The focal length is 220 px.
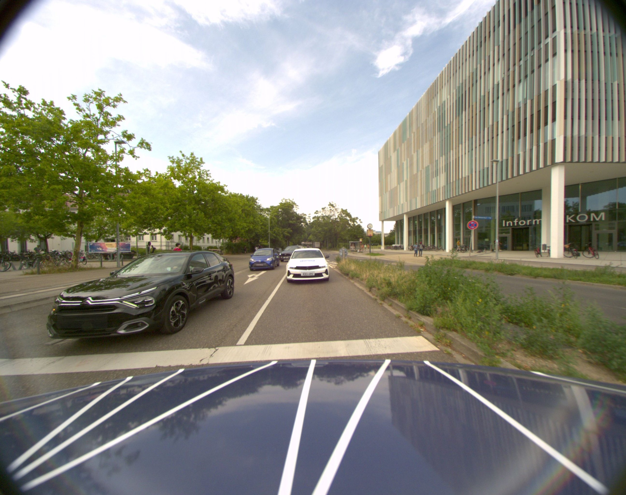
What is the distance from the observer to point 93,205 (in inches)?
476

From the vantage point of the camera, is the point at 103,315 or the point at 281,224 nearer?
the point at 103,315

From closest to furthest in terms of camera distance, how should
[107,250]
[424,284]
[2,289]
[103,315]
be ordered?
1. [103,315]
2. [424,284]
3. [2,289]
4. [107,250]

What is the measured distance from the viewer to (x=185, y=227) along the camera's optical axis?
22580mm

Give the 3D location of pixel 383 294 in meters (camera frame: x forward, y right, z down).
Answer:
(6.19, 1.96, 1.24)

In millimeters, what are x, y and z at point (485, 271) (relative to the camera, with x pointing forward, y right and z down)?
(12491, 9735, 1229)

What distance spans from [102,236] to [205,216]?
52.3 ft

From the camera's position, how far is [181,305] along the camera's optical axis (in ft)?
14.2

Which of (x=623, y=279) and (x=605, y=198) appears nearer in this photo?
(x=623, y=279)

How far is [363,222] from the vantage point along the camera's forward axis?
69944 millimetres

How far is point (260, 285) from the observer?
976cm

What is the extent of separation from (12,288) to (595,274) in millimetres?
22370

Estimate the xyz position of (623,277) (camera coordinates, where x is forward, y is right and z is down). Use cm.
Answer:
(876, 1231, 108)

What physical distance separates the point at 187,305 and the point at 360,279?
20.4 ft

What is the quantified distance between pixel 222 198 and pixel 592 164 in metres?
35.4

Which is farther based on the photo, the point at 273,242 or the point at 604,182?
the point at 273,242

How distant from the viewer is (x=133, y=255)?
89.1 ft

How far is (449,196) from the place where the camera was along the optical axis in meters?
32.3

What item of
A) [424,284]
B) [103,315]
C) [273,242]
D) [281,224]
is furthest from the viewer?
[281,224]

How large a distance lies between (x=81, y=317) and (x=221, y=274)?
318cm

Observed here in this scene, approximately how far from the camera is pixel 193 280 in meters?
4.69

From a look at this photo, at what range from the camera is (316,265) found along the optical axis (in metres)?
9.46

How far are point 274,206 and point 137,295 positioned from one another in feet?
206
